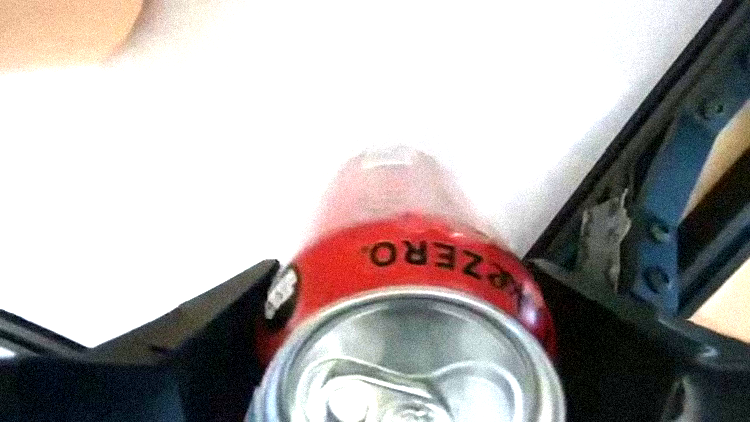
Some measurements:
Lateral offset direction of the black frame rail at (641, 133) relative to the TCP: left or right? right
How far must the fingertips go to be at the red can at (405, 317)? 0.045 metres
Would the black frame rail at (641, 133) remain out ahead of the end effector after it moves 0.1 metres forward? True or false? false
